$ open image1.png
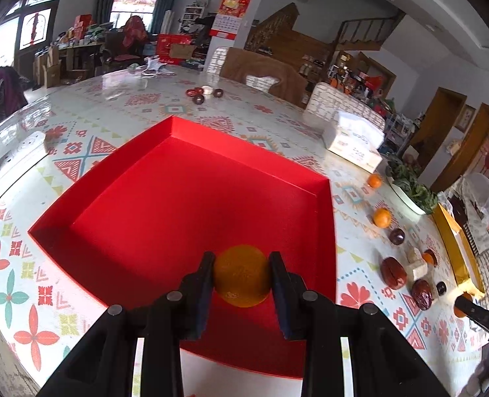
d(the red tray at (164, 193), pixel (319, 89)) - 88 cm.
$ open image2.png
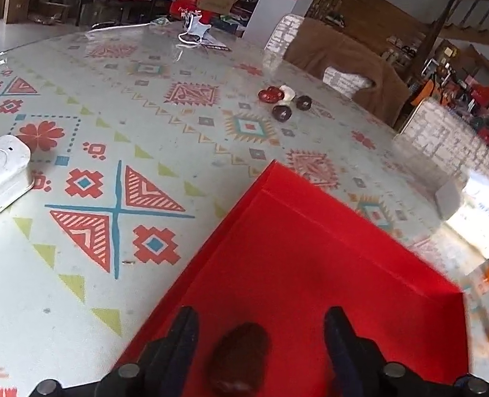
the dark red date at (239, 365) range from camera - 13 cm.
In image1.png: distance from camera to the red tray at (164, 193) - 19 cm.
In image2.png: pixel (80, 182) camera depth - 20 cm.
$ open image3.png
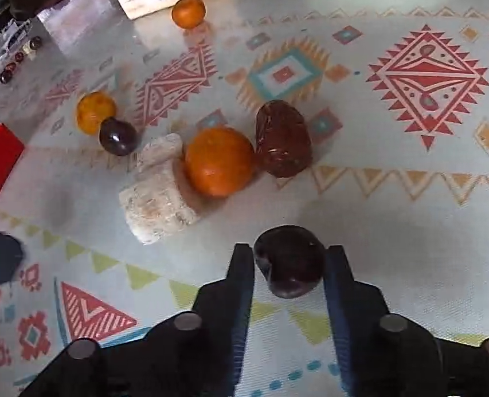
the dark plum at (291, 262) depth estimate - 12 cm.
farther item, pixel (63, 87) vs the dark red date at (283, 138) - Pixel (63, 87).
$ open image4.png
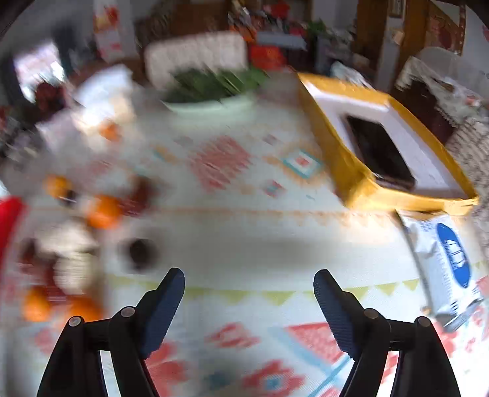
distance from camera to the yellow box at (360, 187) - 15 cm.
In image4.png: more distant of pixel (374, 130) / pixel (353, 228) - Pixel (374, 130).
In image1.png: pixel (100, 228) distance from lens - 14 cm.
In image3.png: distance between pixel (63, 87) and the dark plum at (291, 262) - 35 cm.
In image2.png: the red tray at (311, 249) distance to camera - 23 cm.
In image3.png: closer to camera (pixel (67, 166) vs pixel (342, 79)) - Pixel (342, 79).
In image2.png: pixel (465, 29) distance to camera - 300 cm.
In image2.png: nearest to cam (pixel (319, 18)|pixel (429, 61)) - Pixel (429, 61).
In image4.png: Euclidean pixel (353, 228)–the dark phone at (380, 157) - 12 cm.
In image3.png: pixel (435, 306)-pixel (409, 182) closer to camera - Pixel (435, 306).
